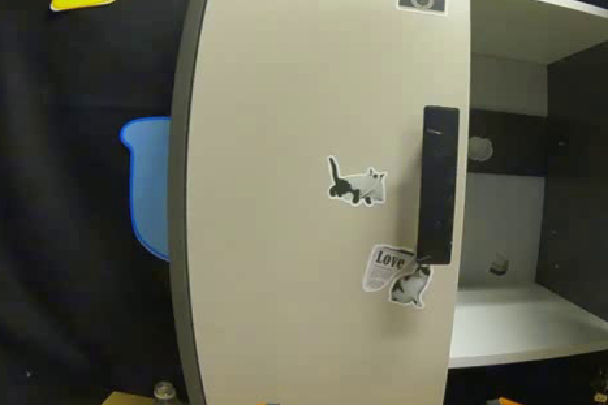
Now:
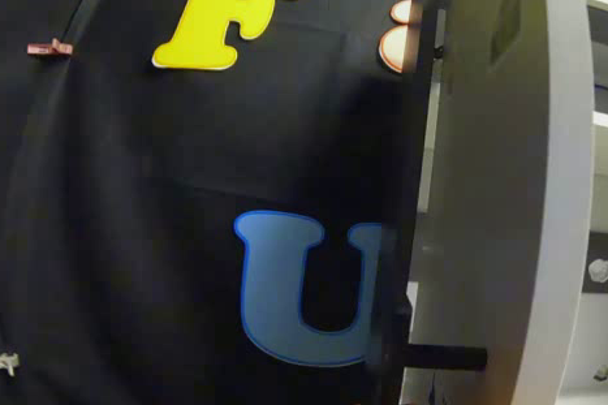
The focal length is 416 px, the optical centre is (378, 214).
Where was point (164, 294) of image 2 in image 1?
[68, 213]
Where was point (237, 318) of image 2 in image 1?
[129, 224]
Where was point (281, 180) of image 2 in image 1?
[163, 89]
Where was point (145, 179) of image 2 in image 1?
[46, 109]
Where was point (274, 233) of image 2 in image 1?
[155, 137]
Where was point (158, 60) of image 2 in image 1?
[55, 5]
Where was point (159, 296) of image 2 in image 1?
[64, 215]
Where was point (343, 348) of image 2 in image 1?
hidden
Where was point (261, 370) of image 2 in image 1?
[158, 277]
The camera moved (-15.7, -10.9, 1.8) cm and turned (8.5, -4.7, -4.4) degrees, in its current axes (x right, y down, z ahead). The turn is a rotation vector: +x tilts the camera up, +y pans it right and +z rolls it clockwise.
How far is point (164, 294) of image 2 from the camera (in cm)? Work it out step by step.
Match in image 1: (68, 213)
Lens distortion: too large to triangulate
Depth ≈ 64.8 cm
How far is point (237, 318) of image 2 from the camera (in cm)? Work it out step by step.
Match in image 1: (129, 224)
Lens distortion: too large to triangulate
Depth ≈ 67.0 cm
